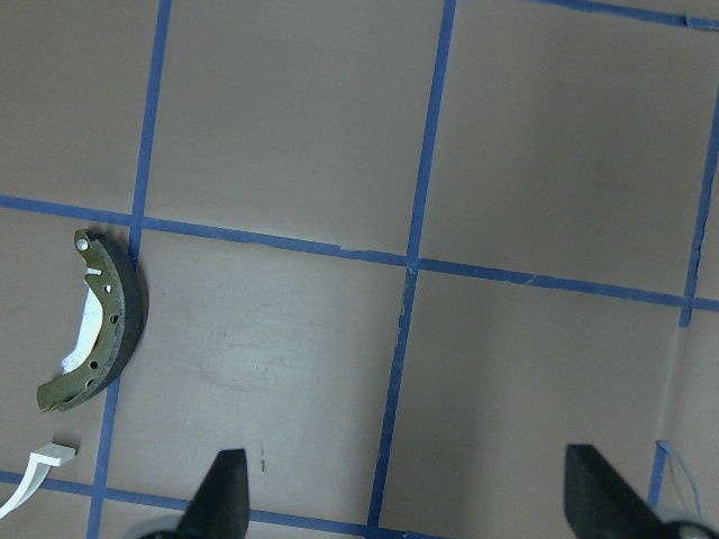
Q1. What is the depth value of the spot at pixel (x=72, y=247), in inches?
A1. Roughly 17.7 inches

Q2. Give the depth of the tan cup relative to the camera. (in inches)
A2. Not in the image

Q3. What's the distance from my viewpoint to the brake shoe, in inches?
A3. Roughly 17.3 inches

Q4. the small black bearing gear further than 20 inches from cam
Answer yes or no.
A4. Not in view

Q5. Looking at this photo, what's the depth of the spot at pixel (x=419, y=194), in inches?
A5. Roughly 17.7 inches

